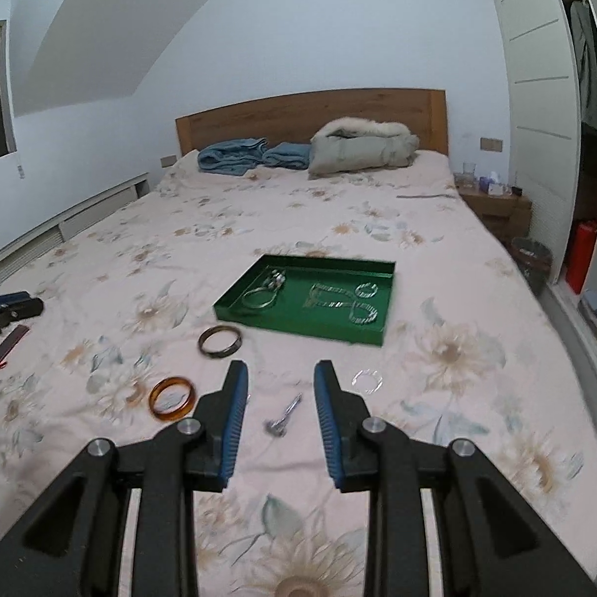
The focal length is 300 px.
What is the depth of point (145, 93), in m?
1.893
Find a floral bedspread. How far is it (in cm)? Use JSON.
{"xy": [472, 360], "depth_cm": 36.2}
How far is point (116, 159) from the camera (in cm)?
195.7
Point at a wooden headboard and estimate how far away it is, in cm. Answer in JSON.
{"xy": [289, 117], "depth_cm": 171.4}
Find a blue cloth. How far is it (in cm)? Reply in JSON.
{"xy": [234, 157], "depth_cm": 162.3}
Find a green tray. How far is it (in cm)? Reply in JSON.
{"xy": [303, 271], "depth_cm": 66.2}
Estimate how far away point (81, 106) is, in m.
1.517
